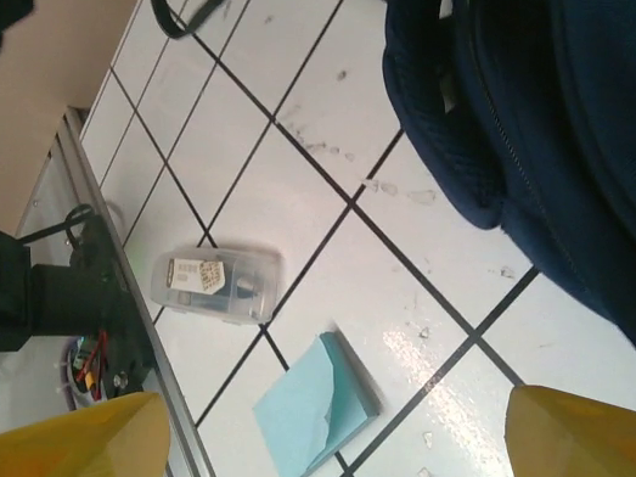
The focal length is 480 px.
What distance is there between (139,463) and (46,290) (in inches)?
14.30

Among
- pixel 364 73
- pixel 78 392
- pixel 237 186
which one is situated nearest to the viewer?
pixel 364 73

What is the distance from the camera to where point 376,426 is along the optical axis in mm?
236

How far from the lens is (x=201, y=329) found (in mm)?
350

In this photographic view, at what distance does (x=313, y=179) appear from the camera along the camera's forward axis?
29.1cm

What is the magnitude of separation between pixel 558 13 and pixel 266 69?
22.9 cm

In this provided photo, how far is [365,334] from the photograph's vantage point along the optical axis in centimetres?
24.8

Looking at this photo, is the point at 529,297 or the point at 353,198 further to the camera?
the point at 353,198

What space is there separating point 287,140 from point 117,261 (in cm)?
23.5

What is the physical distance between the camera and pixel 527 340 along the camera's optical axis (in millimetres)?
192

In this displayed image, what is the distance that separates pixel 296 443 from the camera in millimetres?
269

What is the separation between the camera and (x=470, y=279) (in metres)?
0.213

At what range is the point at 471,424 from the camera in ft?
0.666

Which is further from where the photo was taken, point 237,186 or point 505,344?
point 237,186

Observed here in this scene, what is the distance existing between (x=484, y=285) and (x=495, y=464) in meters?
0.073

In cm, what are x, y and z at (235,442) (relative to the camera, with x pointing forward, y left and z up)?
(30.7, 5.3, -13.0)

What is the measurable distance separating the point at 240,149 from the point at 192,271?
0.094m

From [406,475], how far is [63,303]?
0.314m

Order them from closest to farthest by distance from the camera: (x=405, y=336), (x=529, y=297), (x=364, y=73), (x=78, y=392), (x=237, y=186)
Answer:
(x=529, y=297) < (x=405, y=336) < (x=364, y=73) < (x=237, y=186) < (x=78, y=392)

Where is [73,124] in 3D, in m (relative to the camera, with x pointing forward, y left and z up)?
(0.605, 0.308, 0.143)

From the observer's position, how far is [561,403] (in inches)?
3.13

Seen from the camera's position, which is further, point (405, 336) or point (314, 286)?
point (314, 286)

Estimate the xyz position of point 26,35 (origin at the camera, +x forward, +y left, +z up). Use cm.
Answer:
(55.0, 33.5, 23.2)
